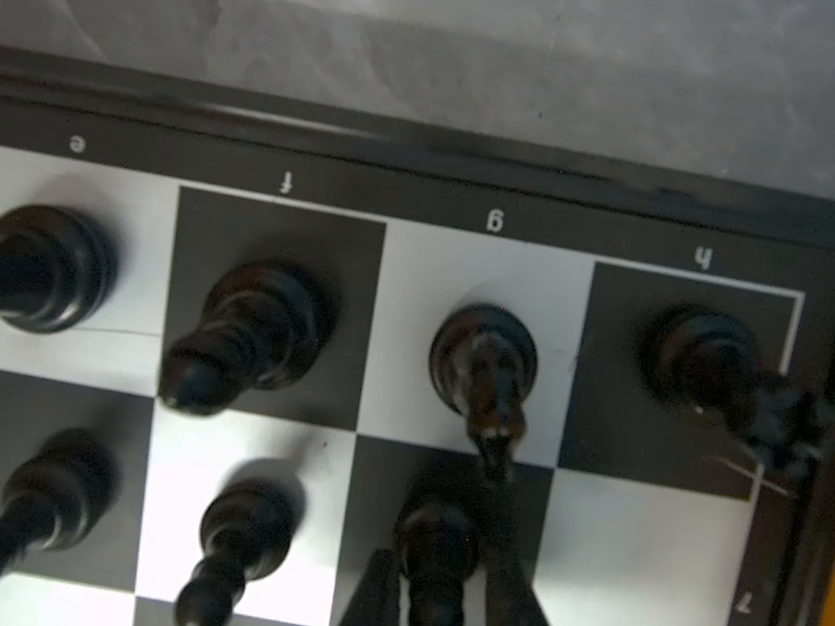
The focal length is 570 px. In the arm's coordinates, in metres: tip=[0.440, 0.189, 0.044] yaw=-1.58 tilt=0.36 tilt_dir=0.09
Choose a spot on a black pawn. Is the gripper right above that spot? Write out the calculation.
Black pawn: at (434, 585)
Where the gripper would land: (434, 579)
Gap right in the picture ≈ 0.000 m
Gap up in the picture ≈ 0.006 m
Picture right, in the arm's axes = (cos(yaw), sin(yaw)) = (cos(-1.58), sin(-1.58)) = (-0.009, -1.000)
Picture up, in the arm's axes = (-sin(yaw), cos(yaw)) = (1.000, -0.009)
Move = gap right × picture right + gap up × picture up = 0.000 × (-0.009, -1.000) + 0.006 × (1.000, -0.009) = (0.006, 0.000) m
New position = tip + move = (0.440, 0.189) + (0.006, 0.000) = (0.446, 0.189) m
Length of the move = √(0.006² + 0.000²) = 0.006 m
Lined up (within 0.02 m)? 0.006 < 0.02, so yes
